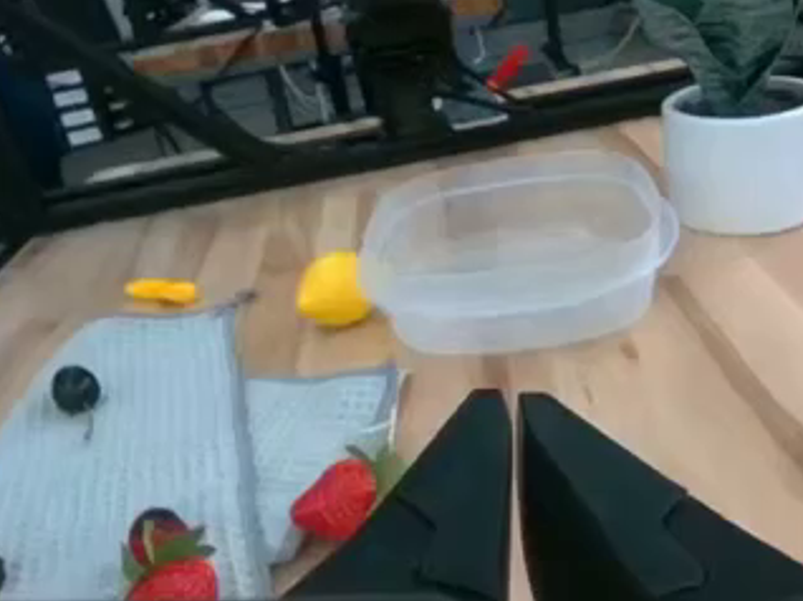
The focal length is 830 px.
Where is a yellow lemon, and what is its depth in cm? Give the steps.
Position in the image: (332, 301)
Edges: (320, 258), (339, 326)
Span in the image = sqrt((339 - 320)^2 + (326 - 258)^2) = 71 px
True span: about 4.0 cm
Depth = focal length * true span / span in the image = 830 * 4.0 / 71 = 46.8 cm
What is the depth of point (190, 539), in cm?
30.0
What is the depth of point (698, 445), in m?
0.334
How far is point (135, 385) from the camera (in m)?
0.449
